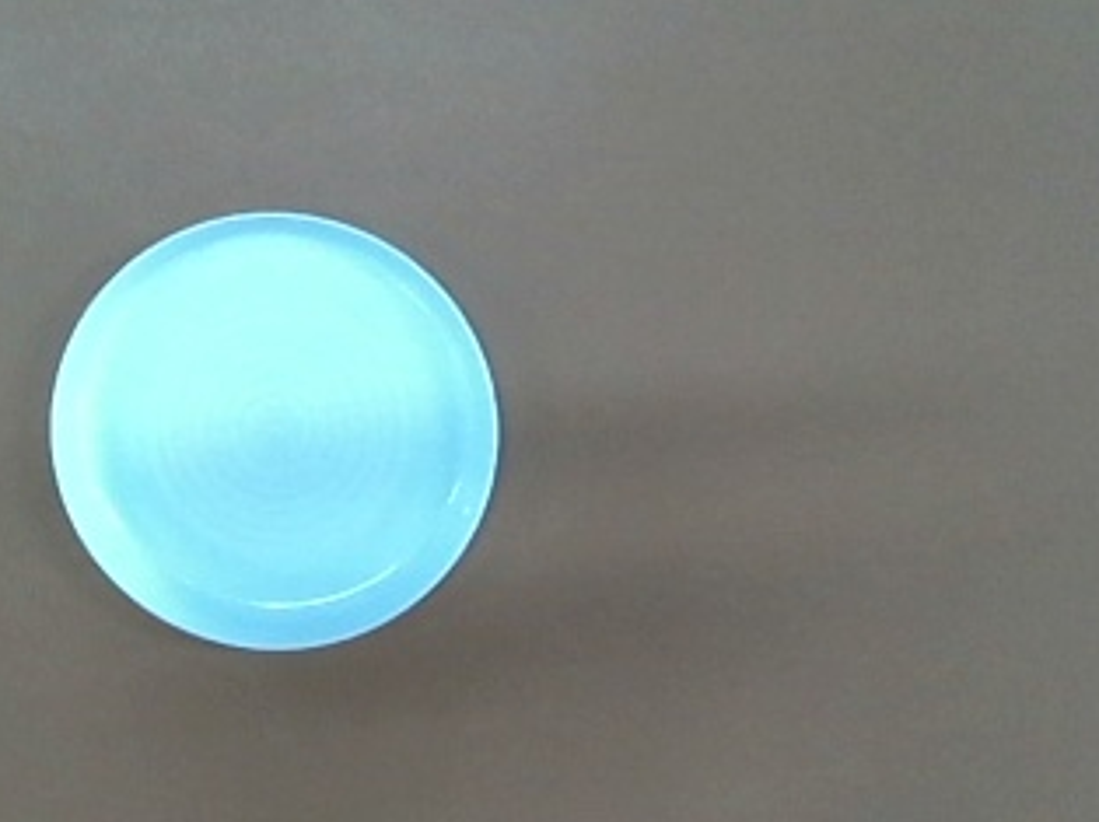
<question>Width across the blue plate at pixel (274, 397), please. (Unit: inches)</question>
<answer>7.3 inches.</answer>
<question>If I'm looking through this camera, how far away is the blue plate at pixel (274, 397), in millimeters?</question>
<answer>576 millimeters.</answer>
